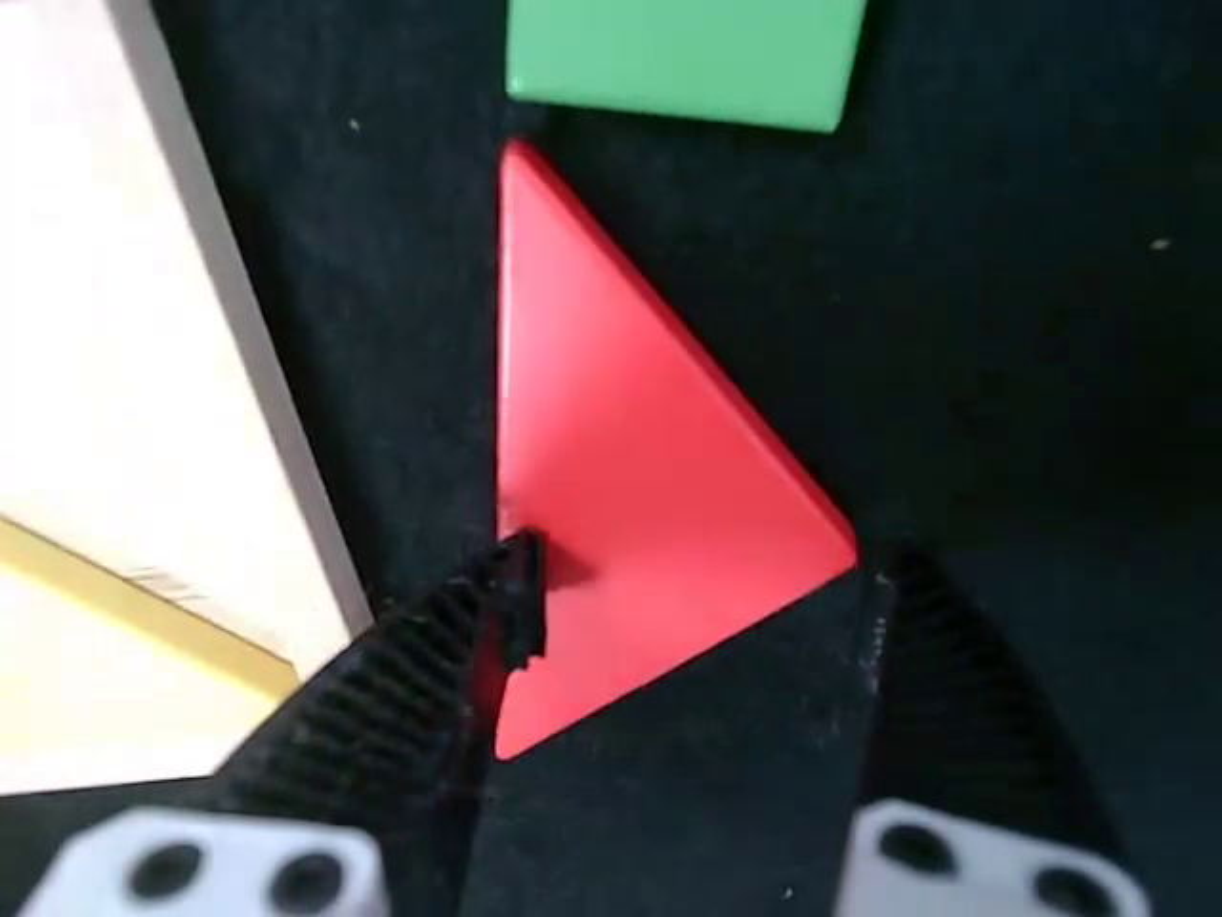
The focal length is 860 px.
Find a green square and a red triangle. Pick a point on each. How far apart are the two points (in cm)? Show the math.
Green square: pixel (688, 56), depth ≈ 8.8 cm
Red triangle: pixel (646, 495), depth ≈ 12.1 cm
Difference across the image ≈ 4.6 cm
Depth difference = 12.1 - 8.8 = 3.3 cm
Total distance = sqrt(difference across the image^2 + depth difference^2) = sqrt(4.6^2 + 3.3^2) = 5.7 cm
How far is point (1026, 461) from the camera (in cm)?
11.9
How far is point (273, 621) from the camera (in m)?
0.137
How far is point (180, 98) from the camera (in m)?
0.100
